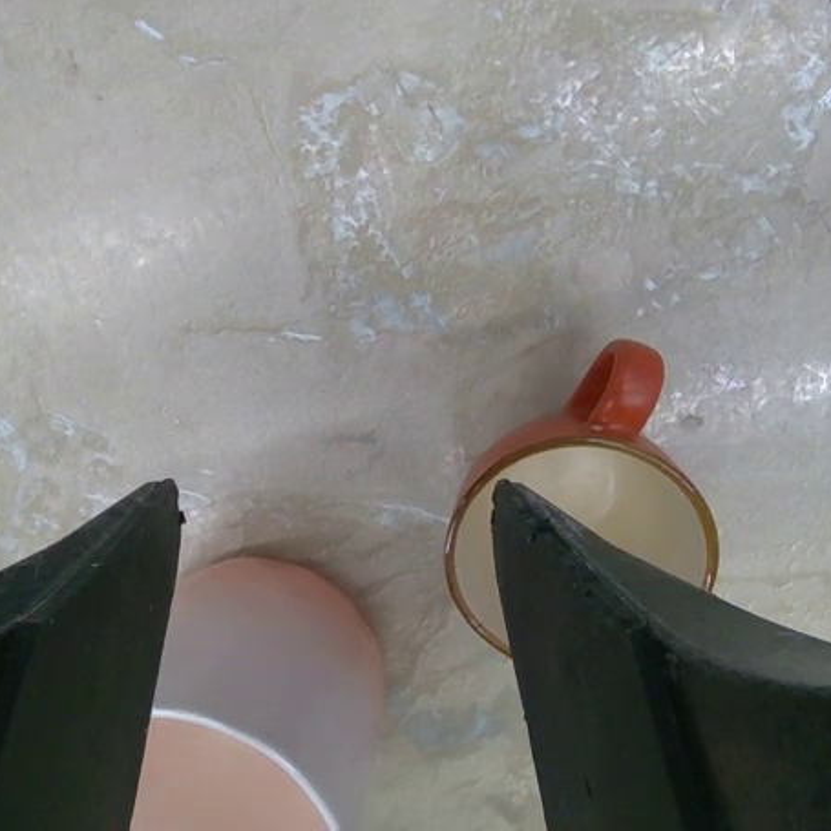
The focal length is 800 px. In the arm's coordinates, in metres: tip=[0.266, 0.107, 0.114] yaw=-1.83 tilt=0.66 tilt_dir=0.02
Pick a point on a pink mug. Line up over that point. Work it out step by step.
Pink mug: pixel (273, 658)
Spot straight below the gripper: (400, 427)
Offset right in the image ≈ -0.026 m
Offset up in the image ≈ -0.053 m
Image right, in the arm's axes = (cos(yaw), sin(yaw)) = (cos(-1.83), sin(-1.83)) = (-0.256, -0.967)
Image up, in the arm's axes = (-sin(yaw), cos(yaw)) = (0.967, -0.256)
Move = offset right × image right + offset up × image up = -0.026 × (-0.256, -0.967) + (-0.053) × (0.967, -0.256) = (-0.045, 0.039) m
New position = tip + move = (0.266, 0.107) + (-0.045, 0.039) = (0.221, 0.146) m
Distance to move = √((-0.045)² + 0.039²) = 0.060 m
Already lined up (within 0.02 m)? 0.060 ≥ 0.02, so no
